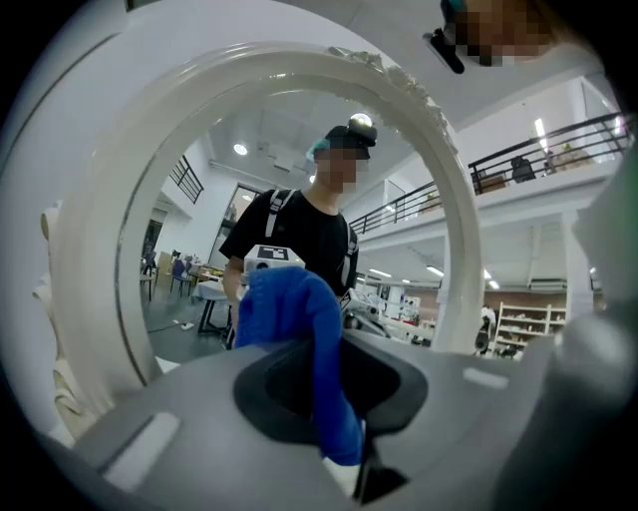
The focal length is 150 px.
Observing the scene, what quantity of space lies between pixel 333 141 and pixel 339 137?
2.3 centimetres

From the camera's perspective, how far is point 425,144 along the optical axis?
230 mm

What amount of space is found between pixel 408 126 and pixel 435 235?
2786 millimetres

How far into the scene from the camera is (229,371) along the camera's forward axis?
4.6 centimetres

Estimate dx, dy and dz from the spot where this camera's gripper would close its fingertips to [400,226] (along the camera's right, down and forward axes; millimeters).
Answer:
(1668, -687, 2926)

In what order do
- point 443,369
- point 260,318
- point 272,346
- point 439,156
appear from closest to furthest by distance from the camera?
1. point 443,369
2. point 272,346
3. point 260,318
4. point 439,156

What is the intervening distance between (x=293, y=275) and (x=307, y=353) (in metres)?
0.053

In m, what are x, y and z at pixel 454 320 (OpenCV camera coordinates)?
(0.269, 0.135, 0.237)

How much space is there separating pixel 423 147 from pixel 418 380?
37.4 centimetres

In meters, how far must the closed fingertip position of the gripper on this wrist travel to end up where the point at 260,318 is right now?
0.054

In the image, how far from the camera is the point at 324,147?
42.0 centimetres

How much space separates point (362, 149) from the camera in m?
0.380

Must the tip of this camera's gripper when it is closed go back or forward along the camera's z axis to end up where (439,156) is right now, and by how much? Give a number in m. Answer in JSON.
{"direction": "forward", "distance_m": 0.121}

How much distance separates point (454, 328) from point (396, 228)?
328.1 centimetres

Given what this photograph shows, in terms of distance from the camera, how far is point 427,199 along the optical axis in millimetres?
2741

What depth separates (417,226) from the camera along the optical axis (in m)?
2.651

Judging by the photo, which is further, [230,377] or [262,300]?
[262,300]

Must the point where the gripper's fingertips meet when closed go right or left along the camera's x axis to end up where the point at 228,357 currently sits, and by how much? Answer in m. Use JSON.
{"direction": "left", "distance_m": 0.053}

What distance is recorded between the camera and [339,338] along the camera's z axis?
9.4 centimetres

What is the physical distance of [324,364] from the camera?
0.290 ft

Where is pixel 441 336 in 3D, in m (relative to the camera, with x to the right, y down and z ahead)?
(0.247, 0.171, 0.245)

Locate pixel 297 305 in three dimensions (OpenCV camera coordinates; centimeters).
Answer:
(-1.7, 3.5, 10.0)

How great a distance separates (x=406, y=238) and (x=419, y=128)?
3122 millimetres

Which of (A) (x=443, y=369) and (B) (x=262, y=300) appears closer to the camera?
(A) (x=443, y=369)

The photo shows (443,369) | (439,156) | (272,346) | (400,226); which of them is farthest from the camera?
(400,226)

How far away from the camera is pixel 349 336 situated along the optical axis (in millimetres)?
92

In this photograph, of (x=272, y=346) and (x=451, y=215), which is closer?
(x=272, y=346)
